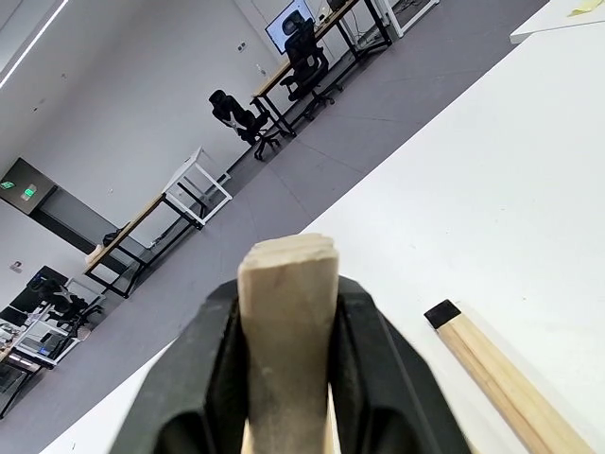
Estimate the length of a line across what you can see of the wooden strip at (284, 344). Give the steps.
Physical span ≈ 2.0 cm
Edge pixels: (248, 344), (328, 344)
Apparent span = 328 − 248 = 80 px
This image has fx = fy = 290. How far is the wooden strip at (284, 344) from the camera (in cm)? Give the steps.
Distance = focal length × physical span / apparent span = 290 × 2.0 / 80 = 7.2 cm
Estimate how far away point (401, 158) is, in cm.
43.2
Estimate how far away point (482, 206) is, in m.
0.29
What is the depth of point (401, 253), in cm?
31.9
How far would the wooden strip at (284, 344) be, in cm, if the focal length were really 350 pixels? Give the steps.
Distance = focal length × physical span / apparent span = 350 × 2.0 / 80 = 8.8 cm
